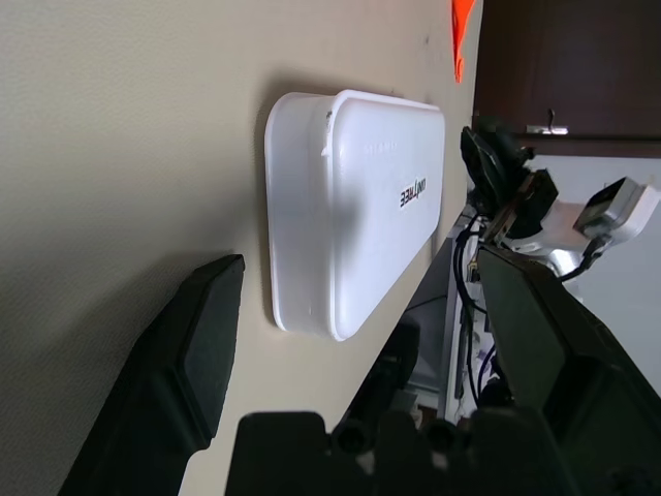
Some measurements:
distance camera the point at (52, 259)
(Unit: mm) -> About 81mm
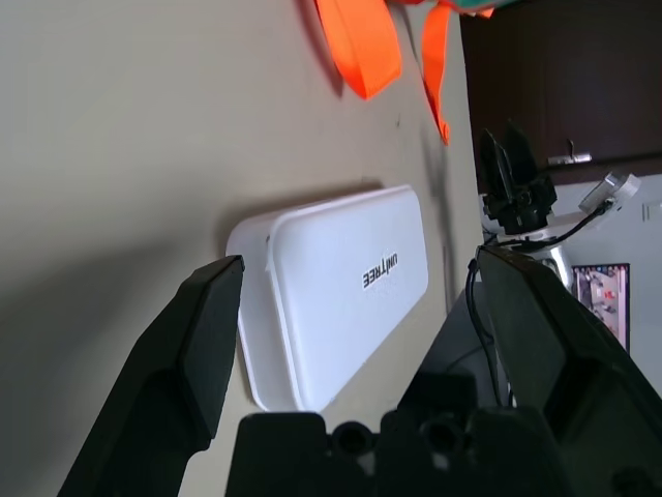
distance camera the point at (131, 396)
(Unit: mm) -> About 69mm
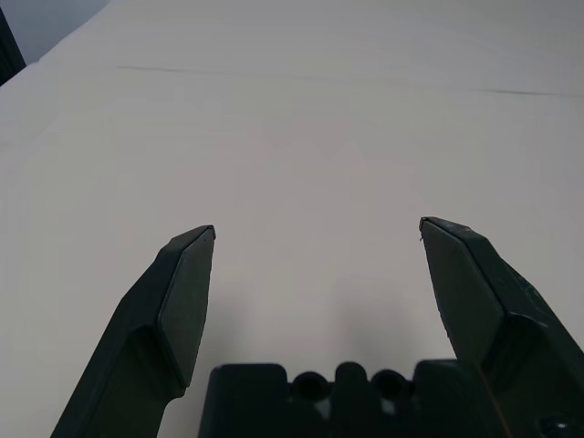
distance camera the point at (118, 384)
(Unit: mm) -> About 69mm
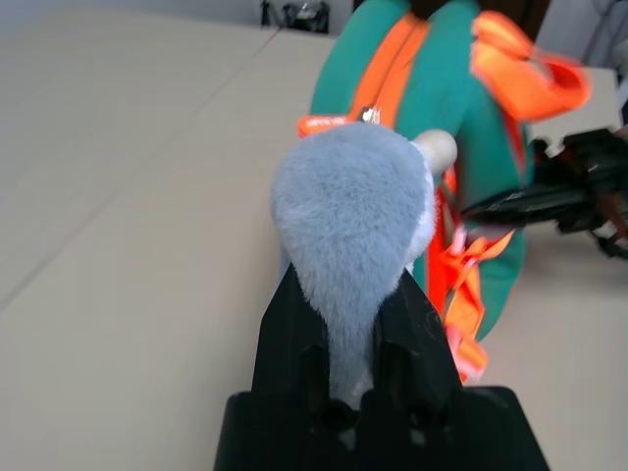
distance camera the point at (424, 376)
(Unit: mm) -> About 73mm
